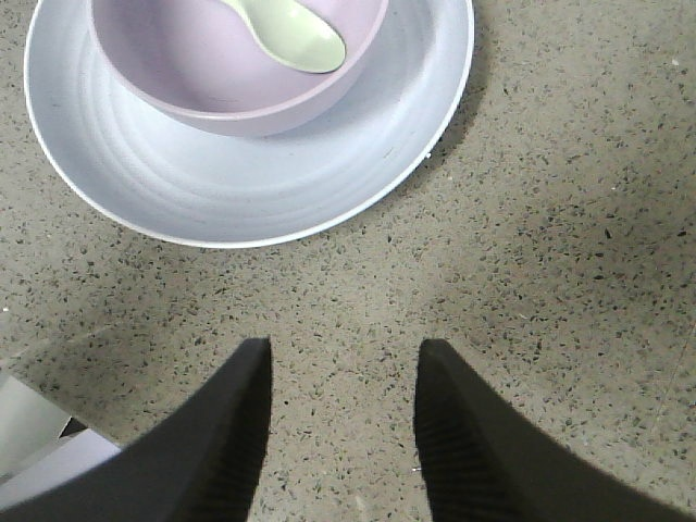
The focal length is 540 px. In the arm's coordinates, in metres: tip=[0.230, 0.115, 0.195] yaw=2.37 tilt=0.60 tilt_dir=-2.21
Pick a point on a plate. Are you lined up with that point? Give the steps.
Plate: pixel (187, 185)
Going straight down, the gripper lands at: (366, 376)
Error right in the image ≈ -0.089 m
Error up in the image ≈ 0.090 m
Image right, in the arm's axes = (cos(yaw), sin(yaw)) = (cos(2.37), sin(2.37)) = (-0.717, 0.697)
Image up, in the arm's axes = (-sin(yaw), cos(yaw)) = (-0.697, -0.717)
Move = error right × image right + error up × image up = -0.089 × (-0.717, 0.697) + 0.090 × (-0.697, -0.717) = (0.001, -0.127) m
New position = tip + move = (0.230, 0.115) + (0.001, -0.127) = (0.231, -0.012) m
Length of the move = √(0.001² + (-0.127)²) = 0.127 m
Lined up (within 0.02 m)? 0.127 ≥ 0.02, so no
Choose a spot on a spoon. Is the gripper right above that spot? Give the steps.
Spoon: pixel (288, 32)
Going straight down, the gripper lands at: (366, 376)
Error right in the image ≈ -0.041 m
Error up in the image ≈ 0.170 m
Image right, in the arm's axes = (cos(yaw), sin(yaw)) = (cos(2.37), sin(2.37)) = (-0.717, 0.697)
Image up, in the arm's axes = (-sin(yaw), cos(yaw)) = (-0.697, -0.717)
Move = error right × image right + error up × image up = -0.041 × (-0.717, 0.697) + 0.170 × (-0.697, -0.717) = (-0.089, -0.150) m
New position = tip + move = (0.230, 0.115) + (-0.089, -0.150) = (0.141, -0.035) m
Length of the move = √((-0.089)² + (-0.150)²) = 0.174 m
Lined up (within 0.02 m)? 0.174 ≥ 0.02, so no
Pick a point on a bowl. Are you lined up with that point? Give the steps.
Bowl: pixel (187, 54)
Going straight down, the gripper lands at: (366, 376)
Error right in the image ≈ -0.095 m
Error up in the image ≈ 0.160 m
Image right, in the arm's axes = (cos(yaw), sin(yaw)) = (cos(2.37), sin(2.37)) = (-0.717, 0.697)
Image up, in the arm's axes = (-sin(yaw), cos(yaw)) = (-0.697, -0.717)
Move = error right × image right + error up × image up = -0.095 × (-0.717, 0.697) + 0.160 × (-0.697, -0.717) = (-0.043, -0.181) m
New position = tip + move = (0.230, 0.115) + (-0.043, -0.181) = (0.187, -0.066) m
Length of the move = √((-0.043)² + (-0.181)²) = 0.186 m
Lined up (within 0.02 m)? 0.186 ≥ 0.02, so no
